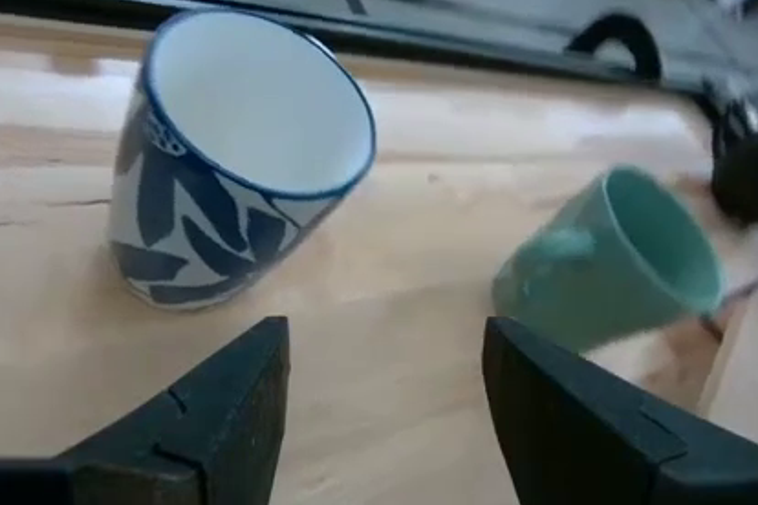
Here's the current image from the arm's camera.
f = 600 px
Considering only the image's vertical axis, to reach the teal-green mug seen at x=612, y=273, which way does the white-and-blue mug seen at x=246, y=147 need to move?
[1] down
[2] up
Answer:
1
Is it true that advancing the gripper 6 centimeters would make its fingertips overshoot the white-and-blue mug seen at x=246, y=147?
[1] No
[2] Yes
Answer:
1
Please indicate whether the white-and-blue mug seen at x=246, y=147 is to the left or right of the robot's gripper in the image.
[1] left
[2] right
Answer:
1
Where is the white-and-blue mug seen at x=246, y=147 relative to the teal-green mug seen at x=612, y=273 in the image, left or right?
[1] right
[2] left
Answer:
2
